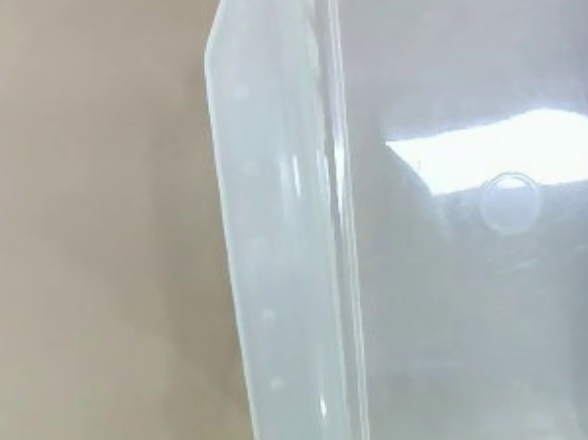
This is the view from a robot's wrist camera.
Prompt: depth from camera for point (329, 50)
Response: Close to 185 mm.

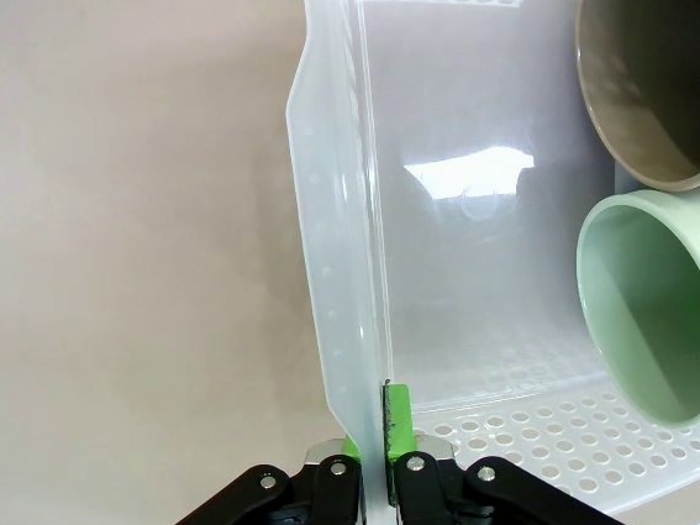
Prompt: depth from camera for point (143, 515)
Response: Close to 218 mm.

